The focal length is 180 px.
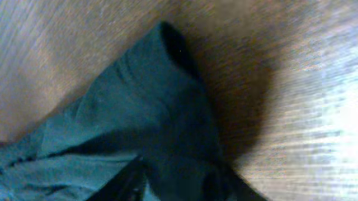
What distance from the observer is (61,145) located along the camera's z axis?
0.509 feet

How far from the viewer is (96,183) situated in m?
0.144

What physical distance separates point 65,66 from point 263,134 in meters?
0.125

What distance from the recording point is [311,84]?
6.2 cm

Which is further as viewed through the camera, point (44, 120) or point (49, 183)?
point (49, 183)

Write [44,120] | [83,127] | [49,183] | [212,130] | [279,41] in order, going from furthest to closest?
[49,183], [44,120], [83,127], [212,130], [279,41]

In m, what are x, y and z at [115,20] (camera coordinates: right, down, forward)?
(-0.030, -0.038, 0.087)

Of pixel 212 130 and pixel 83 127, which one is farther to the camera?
pixel 83 127

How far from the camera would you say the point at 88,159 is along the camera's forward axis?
0.141 meters

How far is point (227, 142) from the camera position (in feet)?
0.286

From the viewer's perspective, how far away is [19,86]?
0.164 meters

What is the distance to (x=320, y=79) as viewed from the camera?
0.060 m

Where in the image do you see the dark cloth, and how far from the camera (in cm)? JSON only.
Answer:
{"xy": [140, 112], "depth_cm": 9.7}

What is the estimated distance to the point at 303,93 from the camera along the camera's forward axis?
0.064m

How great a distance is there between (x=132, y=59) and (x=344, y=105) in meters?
0.084

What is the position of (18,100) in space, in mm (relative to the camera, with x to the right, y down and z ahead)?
(-157, 1, 178)

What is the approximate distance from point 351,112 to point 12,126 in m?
0.306

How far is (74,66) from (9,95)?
0.127 m
